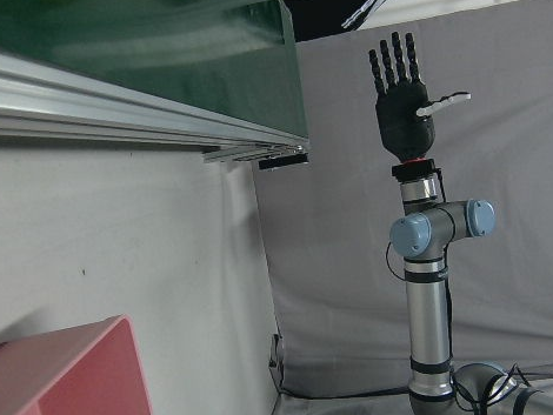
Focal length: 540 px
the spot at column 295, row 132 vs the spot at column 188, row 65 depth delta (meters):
0.617
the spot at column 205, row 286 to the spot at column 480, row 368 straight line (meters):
0.628
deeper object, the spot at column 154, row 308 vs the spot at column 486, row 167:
spot at column 486, row 167
